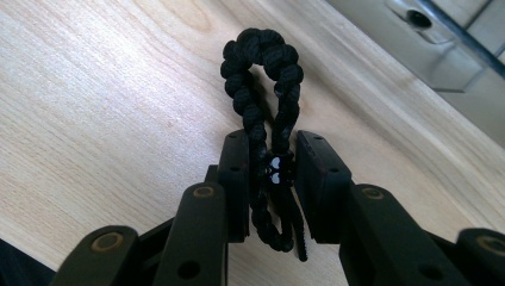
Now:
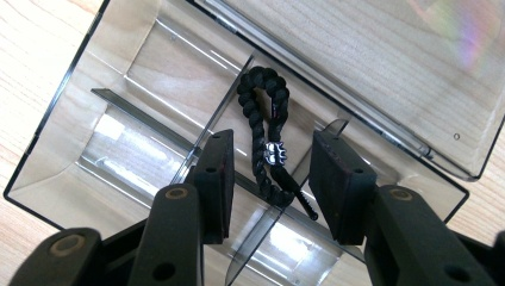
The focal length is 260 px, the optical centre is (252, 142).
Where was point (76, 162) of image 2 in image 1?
out of view
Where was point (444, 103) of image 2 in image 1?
out of view
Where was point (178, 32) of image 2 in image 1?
out of view
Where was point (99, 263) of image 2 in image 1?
on the gripper
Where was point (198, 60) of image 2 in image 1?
out of view
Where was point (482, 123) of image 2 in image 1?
out of view
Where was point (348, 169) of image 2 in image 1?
on the gripper
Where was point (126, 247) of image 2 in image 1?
on the gripper
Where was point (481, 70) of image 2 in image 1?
out of view
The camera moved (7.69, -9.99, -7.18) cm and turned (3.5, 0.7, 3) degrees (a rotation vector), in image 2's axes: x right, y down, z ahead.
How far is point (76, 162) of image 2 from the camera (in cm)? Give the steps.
In image 1: out of view, so can't triangulate
Estimated depth: about 16.4 cm
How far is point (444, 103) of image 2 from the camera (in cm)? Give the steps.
In image 1: out of view, so can't triangulate
Estimated depth: about 15.7 cm
